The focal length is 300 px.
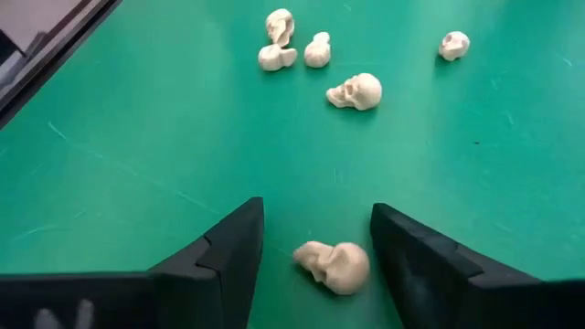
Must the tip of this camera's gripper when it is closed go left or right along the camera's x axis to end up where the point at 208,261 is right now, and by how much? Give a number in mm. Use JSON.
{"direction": "left", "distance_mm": 29}

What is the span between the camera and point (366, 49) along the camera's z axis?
0.15 m

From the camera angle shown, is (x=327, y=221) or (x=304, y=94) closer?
(x=327, y=221)

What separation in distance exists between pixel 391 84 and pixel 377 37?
0.03 m

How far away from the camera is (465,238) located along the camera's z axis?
10.1cm

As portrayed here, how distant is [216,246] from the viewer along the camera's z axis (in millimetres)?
72

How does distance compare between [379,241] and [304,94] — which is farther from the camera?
[304,94]

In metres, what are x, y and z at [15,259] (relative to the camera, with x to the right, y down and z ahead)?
(-0.104, 0.035, 0.110)

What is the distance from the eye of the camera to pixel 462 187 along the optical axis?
10.9 cm

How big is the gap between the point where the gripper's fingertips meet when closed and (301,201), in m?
0.01

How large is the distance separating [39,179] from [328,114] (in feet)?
0.42

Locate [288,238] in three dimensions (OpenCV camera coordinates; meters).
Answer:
(-0.002, 0.026, 0.107)

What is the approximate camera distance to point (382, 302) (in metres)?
0.10

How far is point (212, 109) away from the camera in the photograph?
0.451 ft

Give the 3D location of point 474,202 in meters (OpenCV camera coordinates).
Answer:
(0.065, 0.013, 0.106)

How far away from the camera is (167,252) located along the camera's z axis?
0.11 metres

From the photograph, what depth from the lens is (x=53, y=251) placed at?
0.11m

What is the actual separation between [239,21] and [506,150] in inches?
5.67

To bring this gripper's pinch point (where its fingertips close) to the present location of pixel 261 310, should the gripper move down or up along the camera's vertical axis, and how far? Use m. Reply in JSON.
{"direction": "down", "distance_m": 0.029}

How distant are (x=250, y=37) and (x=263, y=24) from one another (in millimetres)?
12

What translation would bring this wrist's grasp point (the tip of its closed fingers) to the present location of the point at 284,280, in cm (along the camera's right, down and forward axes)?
(-1.4, 2.0, -0.8)

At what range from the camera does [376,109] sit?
5.10 inches

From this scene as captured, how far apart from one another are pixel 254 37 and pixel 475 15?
115mm

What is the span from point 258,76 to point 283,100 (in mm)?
21

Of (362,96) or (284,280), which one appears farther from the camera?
(362,96)
